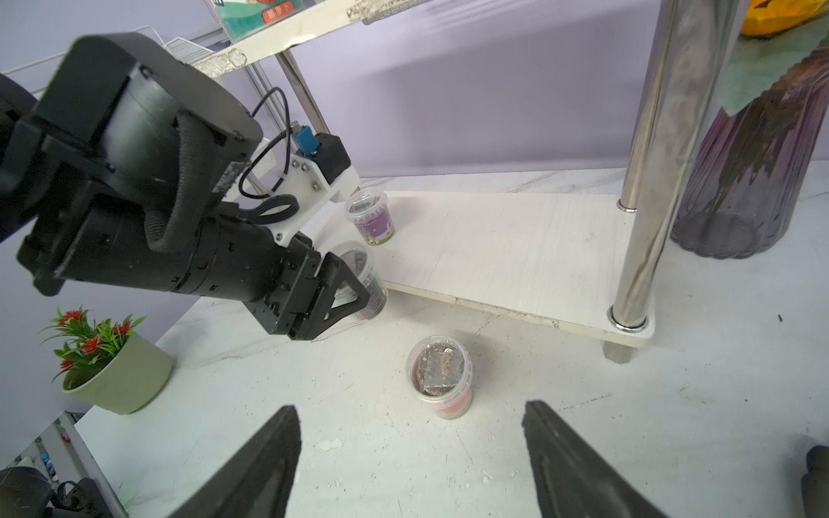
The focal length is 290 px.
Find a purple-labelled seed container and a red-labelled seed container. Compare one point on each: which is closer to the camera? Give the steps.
Purple-labelled seed container: at (367, 206), depth ≈ 45.2 cm
Red-labelled seed container: at (450, 403), depth ≈ 27.9 cm
Depths: 27.9 < 45.2
Closer: red-labelled seed container
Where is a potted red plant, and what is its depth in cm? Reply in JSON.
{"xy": [116, 369], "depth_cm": 44.0}
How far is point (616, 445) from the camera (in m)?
0.264
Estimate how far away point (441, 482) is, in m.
0.286
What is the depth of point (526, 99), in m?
0.536
